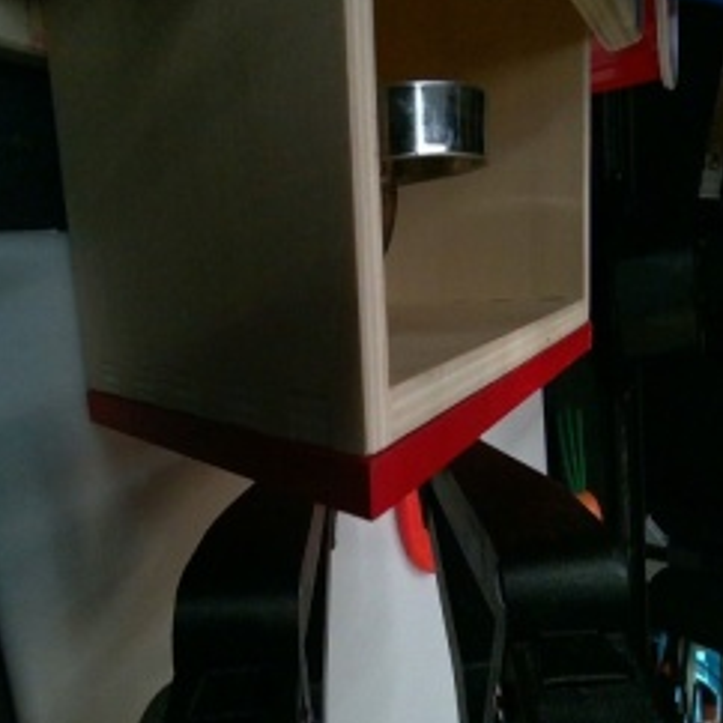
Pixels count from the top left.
- Find the distance between pixel [273, 210] and the camera. In cm, please. Answer in a sentence.
- Pixel [273, 210] sits about 7.3 cm away.
- Quick one: pixel [625, 336] or pixel [584, 625], which is farther out from the camera? Answer in a sentence.
- Pixel [625, 336] is the farther one.
- From the camera, how far is pixel [100, 398]? In cm, please. Tell me briefly.
- Maybe 11.6 cm.
- Please tell me the depth of pixel [174, 201] as seen from the camera. In cm, please. Answer in a sentence.
- That's 8.9 cm.
- What's the z-distance of pixel [330, 118] from the camera? In cm, please. Tell me briefly.
- Somewhere near 6.4 cm.
- Give me the range from the camera to pixel [231, 228]. In cm, please. Tell me briefly.
- 7.9 cm from the camera.
